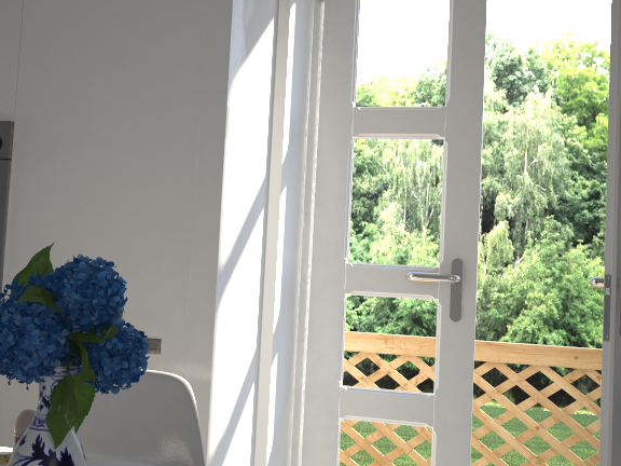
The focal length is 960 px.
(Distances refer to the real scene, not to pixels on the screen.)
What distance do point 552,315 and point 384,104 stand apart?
332 cm

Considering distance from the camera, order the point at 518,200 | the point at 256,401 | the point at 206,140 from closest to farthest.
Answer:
the point at 206,140 → the point at 256,401 → the point at 518,200

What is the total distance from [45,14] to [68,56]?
0.16 m

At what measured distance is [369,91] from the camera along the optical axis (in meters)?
12.3

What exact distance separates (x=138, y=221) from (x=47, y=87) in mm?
518

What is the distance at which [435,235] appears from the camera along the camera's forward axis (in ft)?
40.0

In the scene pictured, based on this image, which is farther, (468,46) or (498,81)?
(498,81)

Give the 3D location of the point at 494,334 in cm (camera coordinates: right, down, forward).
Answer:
(224, 125, 1205)

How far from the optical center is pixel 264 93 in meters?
3.12

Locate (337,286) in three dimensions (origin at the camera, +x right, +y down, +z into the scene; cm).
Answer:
(10, 19, 346)

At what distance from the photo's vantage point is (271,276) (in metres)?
3.19

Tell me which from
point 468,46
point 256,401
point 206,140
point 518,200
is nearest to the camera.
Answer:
point 206,140

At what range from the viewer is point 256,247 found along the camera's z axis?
121 inches

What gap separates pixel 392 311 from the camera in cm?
1216

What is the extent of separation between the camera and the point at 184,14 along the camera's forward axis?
9.11ft

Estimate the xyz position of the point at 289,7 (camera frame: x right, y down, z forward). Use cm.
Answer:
(-7, -77, 325)

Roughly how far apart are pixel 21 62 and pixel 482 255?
9.77 meters

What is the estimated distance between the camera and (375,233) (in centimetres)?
1223

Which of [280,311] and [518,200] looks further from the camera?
[518,200]

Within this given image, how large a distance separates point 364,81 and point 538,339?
385cm

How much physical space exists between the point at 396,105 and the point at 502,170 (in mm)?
1560

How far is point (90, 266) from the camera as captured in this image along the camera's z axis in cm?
128
